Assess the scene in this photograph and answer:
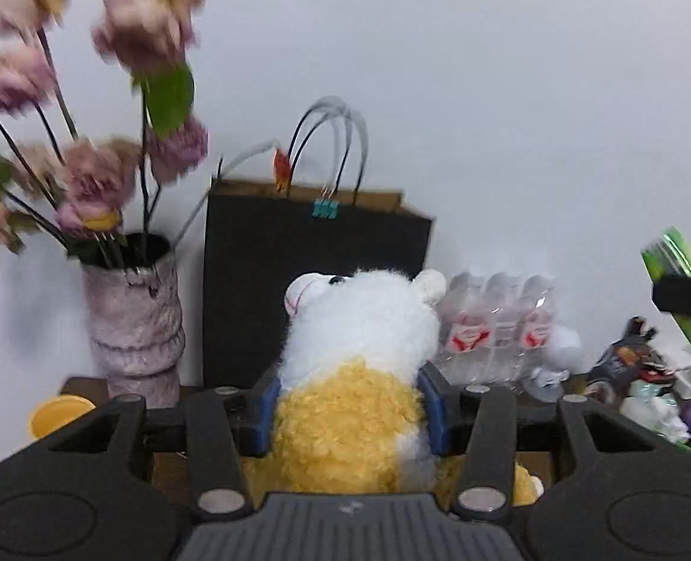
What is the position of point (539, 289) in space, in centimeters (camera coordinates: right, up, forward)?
(31.0, -1.6, 66.7)

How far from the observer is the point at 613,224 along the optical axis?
0.652 metres

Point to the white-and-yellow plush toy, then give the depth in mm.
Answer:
(357, 374), 121 mm

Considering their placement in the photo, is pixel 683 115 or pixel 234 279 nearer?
pixel 234 279

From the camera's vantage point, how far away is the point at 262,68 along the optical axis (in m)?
0.491

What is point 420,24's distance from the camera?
0.492 m

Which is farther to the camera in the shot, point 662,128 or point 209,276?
point 662,128

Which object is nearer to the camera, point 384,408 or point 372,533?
point 372,533

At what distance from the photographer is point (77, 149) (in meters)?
0.311

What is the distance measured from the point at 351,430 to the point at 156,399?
54.4 centimetres

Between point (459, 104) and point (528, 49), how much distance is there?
135 mm

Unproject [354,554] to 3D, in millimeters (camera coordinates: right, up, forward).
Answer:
(1, -35, 50)

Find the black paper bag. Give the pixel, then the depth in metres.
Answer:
[277, 250], 0.484 metres

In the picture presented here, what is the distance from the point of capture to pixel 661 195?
64.1cm

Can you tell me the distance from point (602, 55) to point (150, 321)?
73.5cm

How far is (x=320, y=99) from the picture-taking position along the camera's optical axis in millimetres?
520

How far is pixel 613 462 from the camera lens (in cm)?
6.2

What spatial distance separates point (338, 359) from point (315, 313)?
2.6cm

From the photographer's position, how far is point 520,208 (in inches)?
24.38
